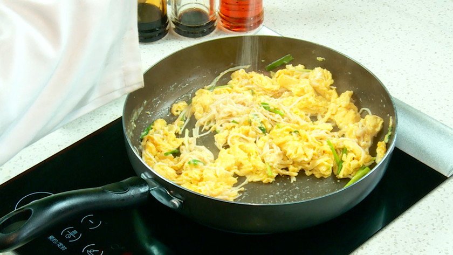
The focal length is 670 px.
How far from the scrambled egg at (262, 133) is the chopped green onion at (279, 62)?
The distance from the chopped green onion at (279, 62) to the scrambled egg at (262, 133) is 9.5 cm.
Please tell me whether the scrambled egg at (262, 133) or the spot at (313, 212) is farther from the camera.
Between the scrambled egg at (262, 133) and the spot at (313, 212), the greater distance from the camera belongs to the scrambled egg at (262, 133).
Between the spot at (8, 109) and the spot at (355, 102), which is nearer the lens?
Between the spot at (8, 109) and the spot at (355, 102), the nearer to the camera turns out to be the spot at (8, 109).
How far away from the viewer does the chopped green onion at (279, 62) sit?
Looking through the camera, the chopped green onion at (279, 62) is about 68.0 cm away.
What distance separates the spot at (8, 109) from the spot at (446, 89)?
The 3D distance between the spot at (8, 109) and the spot at (446, 89) comes to 41.9 cm.
